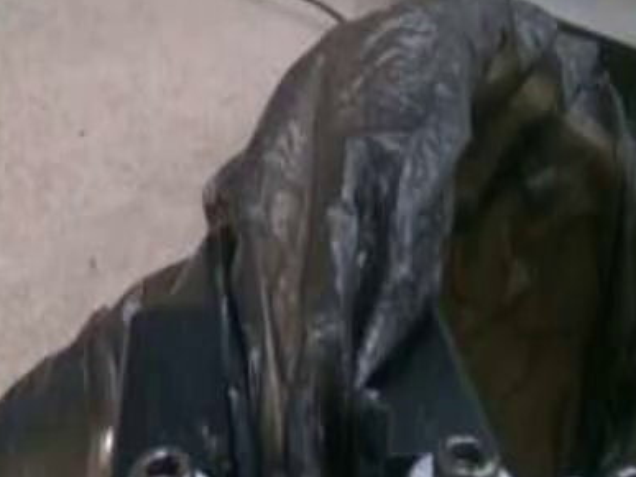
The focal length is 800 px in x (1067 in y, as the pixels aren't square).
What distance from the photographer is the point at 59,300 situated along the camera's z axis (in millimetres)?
652

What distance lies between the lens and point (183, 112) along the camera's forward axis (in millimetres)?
882

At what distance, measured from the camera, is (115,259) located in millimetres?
696

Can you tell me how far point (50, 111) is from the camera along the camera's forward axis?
0.844m

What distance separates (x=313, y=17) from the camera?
43.46 inches

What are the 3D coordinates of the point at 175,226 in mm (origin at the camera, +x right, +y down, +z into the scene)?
(-135, -8, 744)

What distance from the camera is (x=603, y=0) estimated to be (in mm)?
655

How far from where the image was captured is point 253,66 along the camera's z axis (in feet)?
3.215

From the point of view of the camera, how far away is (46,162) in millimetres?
781

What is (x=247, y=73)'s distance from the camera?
971 mm
